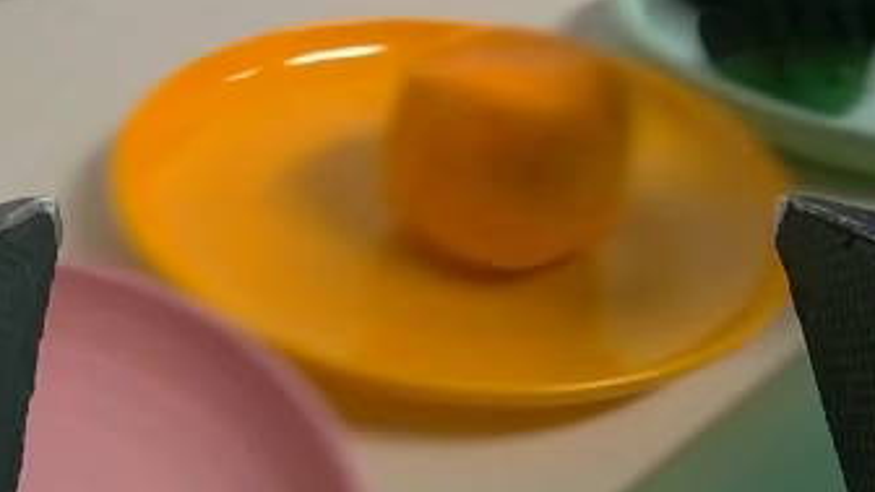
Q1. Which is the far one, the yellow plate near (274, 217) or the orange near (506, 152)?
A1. The yellow plate is more distant.

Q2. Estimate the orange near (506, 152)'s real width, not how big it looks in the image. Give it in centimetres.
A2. Best guess: 6.6 centimetres.

